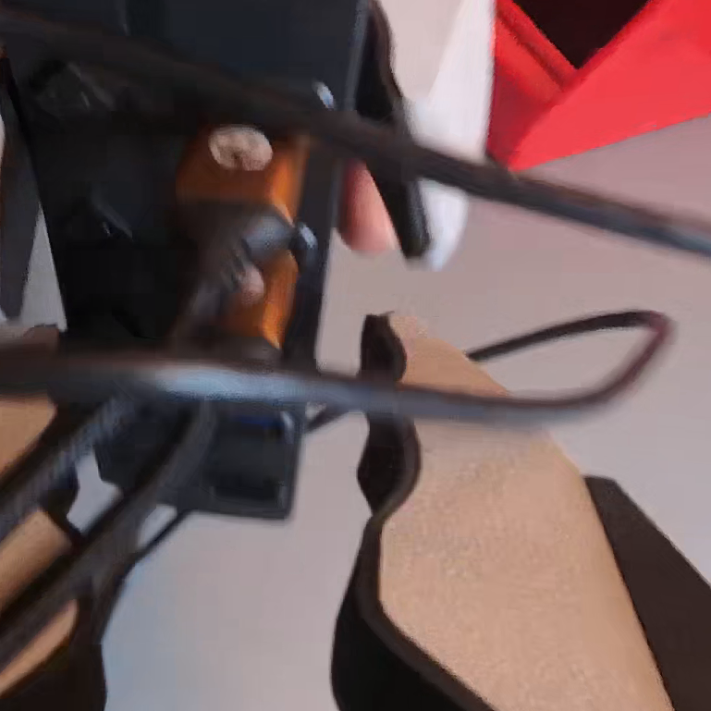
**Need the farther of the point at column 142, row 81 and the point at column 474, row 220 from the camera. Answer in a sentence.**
Measured from the camera, the farther of the point at column 142, row 81 and the point at column 474, row 220 is the point at column 474, row 220.

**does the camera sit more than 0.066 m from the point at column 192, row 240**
Yes

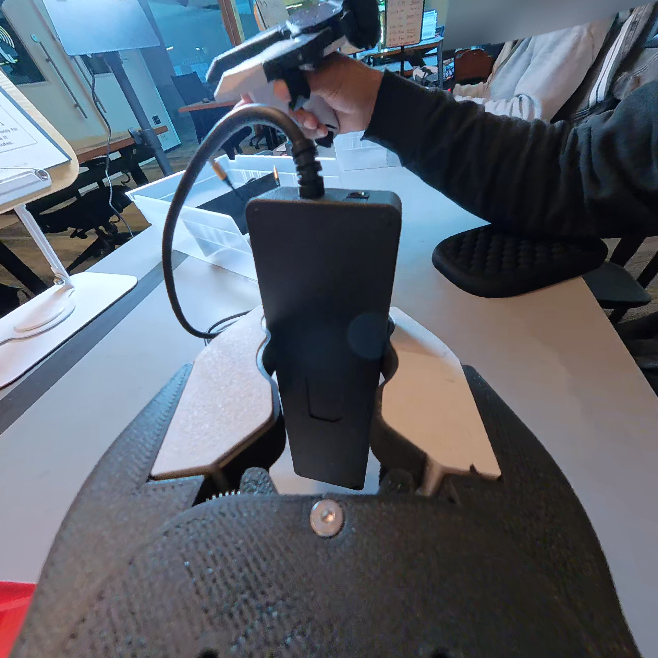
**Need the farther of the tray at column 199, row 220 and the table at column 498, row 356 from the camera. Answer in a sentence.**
Measured from the camera, the farther of the tray at column 199, row 220 and the table at column 498, row 356 is the tray.

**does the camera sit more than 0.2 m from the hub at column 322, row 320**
No

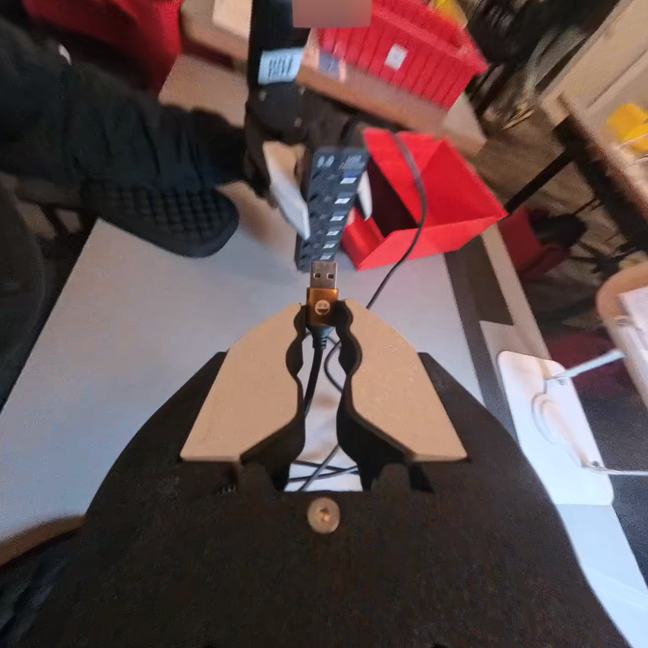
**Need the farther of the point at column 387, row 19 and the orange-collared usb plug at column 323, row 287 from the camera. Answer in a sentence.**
Measured from the camera, the farther of the point at column 387, row 19 and the orange-collared usb plug at column 323, row 287 is the point at column 387, row 19.

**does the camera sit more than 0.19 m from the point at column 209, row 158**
Yes

